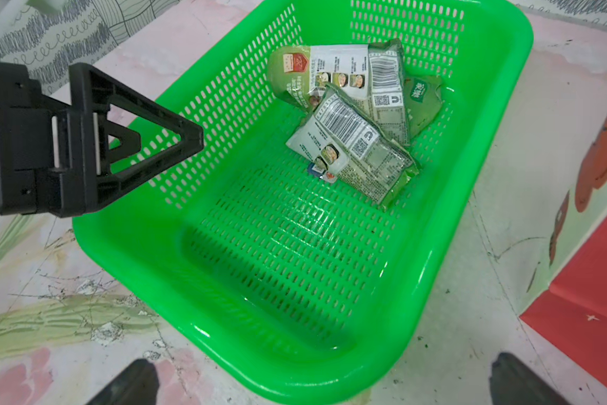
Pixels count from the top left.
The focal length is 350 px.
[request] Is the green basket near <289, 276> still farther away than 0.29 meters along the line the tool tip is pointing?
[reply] no
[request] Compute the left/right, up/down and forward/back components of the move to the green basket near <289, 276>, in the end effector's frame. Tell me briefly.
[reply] You'd move 0.027 meters left, 0.125 meters down and 0.175 meters forward.
